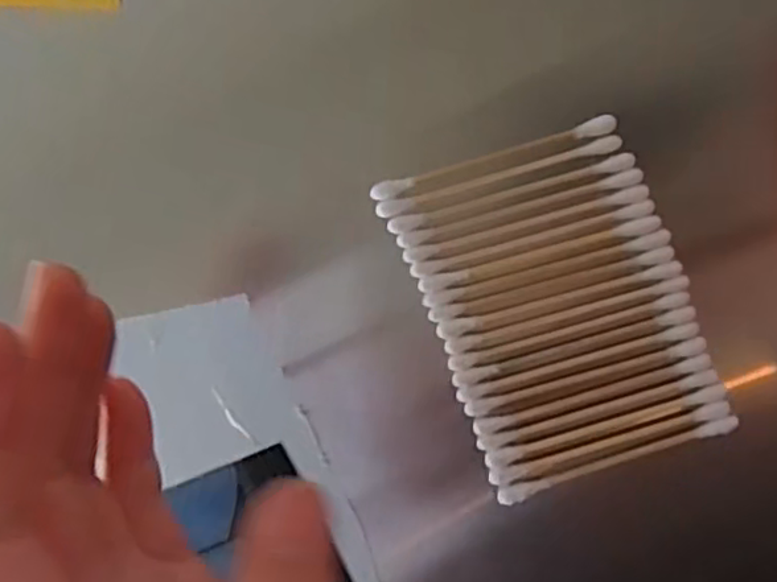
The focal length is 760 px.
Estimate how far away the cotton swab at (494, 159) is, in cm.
21.7
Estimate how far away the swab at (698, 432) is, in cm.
22.0
